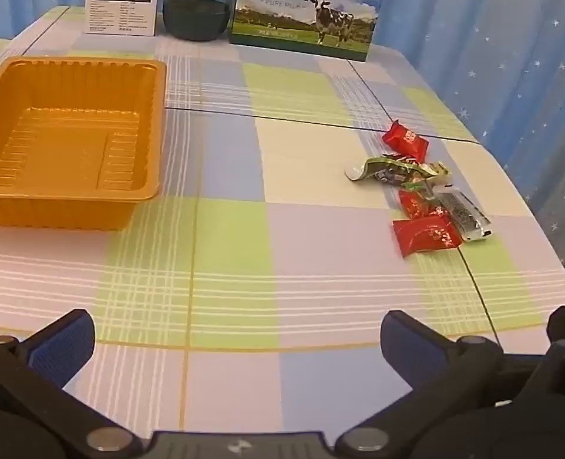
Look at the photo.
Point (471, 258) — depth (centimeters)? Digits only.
46.9
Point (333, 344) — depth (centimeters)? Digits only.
35.3
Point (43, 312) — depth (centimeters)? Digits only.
30.6
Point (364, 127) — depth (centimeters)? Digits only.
62.7
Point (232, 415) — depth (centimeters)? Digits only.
29.0
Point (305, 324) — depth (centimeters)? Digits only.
36.2
